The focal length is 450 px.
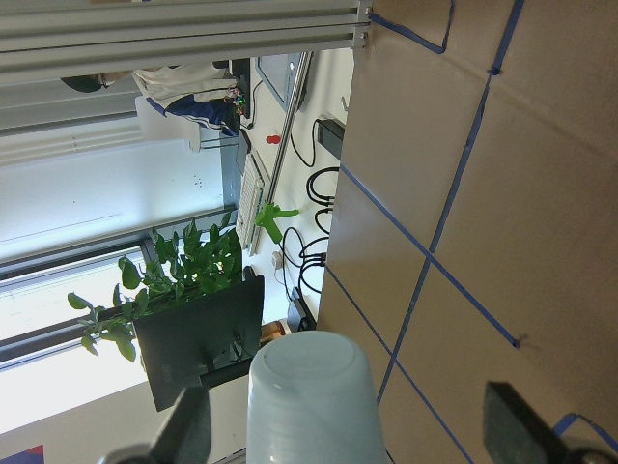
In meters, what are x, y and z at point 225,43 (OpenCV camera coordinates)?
(-0.097, -0.212, 0.507)

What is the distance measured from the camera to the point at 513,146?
44.4 cm

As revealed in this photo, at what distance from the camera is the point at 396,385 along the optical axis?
2.562ft

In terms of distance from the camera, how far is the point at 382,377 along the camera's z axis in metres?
0.819

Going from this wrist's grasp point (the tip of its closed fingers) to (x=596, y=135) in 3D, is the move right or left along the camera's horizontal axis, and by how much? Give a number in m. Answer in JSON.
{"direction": "right", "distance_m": 0.223}

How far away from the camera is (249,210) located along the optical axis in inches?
56.29

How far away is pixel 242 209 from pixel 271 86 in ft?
1.875

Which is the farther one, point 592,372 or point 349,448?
point 592,372

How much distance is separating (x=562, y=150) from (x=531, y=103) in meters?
0.052

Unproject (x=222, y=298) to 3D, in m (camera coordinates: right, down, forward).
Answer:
(-0.211, 0.158, 1.072)

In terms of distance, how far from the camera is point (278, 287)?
1445mm

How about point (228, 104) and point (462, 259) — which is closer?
point (462, 259)

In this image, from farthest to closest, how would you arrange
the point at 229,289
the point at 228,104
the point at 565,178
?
the point at 228,104
the point at 229,289
the point at 565,178

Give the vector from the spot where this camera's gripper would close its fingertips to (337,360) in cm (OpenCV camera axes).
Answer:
(0.1, 0.2, 4.8)

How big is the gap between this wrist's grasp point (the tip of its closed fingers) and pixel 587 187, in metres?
0.335

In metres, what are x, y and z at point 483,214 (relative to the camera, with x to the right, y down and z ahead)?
(0.192, -0.020, 0.501)

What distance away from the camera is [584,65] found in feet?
1.190

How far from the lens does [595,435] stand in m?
0.443

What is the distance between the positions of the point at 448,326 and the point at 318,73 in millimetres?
549

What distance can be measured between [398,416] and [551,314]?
0.436 meters

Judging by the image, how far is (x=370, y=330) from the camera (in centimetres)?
81.3

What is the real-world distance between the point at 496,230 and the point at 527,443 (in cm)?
40.6

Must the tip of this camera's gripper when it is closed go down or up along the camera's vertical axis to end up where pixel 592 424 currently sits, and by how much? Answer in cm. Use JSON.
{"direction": "down", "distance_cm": 13.4}

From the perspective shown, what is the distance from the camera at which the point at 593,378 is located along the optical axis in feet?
1.410

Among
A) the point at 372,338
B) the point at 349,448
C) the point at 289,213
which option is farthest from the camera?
the point at 289,213

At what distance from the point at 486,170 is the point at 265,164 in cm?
85.9

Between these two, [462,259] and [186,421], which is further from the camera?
[462,259]
